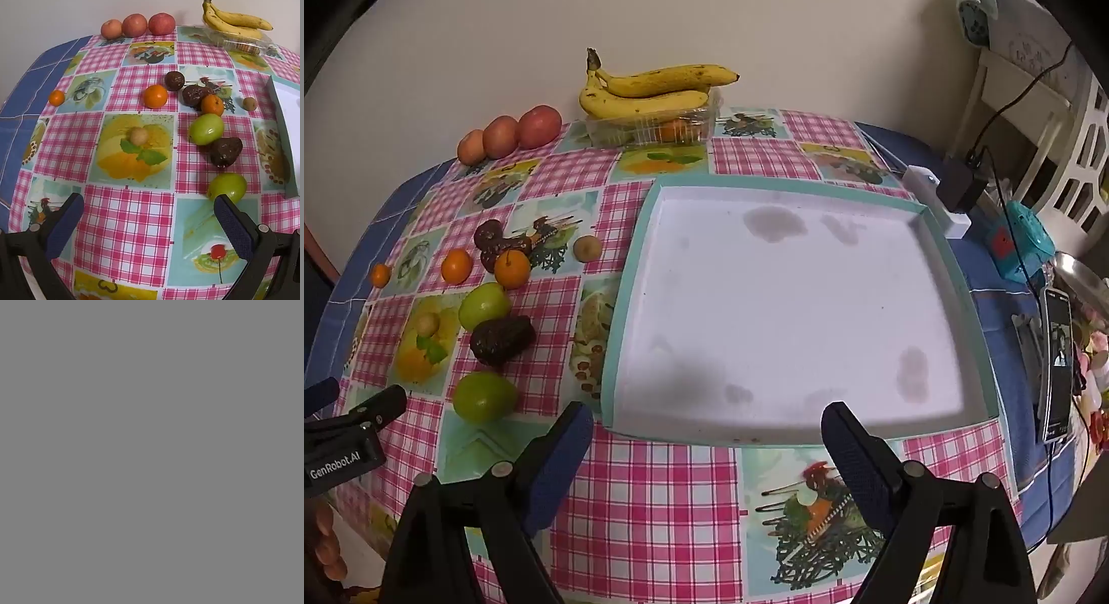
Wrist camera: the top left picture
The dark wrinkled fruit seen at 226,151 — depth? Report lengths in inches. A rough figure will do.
Roughly 7 in
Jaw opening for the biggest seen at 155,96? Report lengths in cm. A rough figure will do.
Roughly 4 cm
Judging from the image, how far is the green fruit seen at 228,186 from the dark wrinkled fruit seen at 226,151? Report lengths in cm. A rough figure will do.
Roughly 4 cm
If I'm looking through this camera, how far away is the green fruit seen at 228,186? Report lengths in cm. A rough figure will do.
Roughly 15 cm
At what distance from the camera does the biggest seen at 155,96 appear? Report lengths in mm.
Roughly 221 mm
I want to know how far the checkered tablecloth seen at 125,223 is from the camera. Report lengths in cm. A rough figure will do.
Roughly 17 cm
